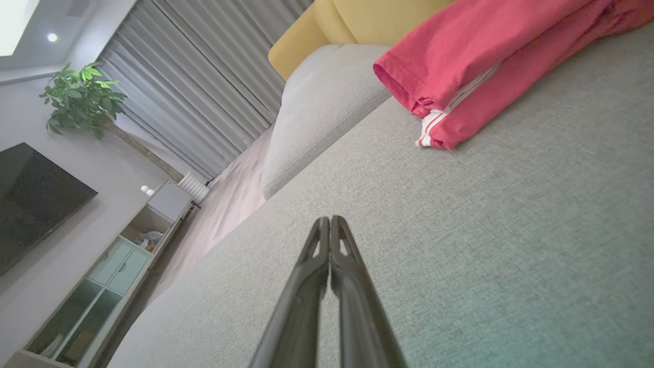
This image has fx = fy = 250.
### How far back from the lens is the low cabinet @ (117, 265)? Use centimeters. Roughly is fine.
191 cm.

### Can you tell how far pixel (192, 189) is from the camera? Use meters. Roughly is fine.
3.19 m.

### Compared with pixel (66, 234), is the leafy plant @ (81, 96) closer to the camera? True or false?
False.

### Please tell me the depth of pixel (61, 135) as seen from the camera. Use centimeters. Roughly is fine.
243 cm.

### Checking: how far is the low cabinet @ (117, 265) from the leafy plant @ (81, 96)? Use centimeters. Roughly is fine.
187 cm.

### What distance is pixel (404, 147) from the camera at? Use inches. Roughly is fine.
10 in.

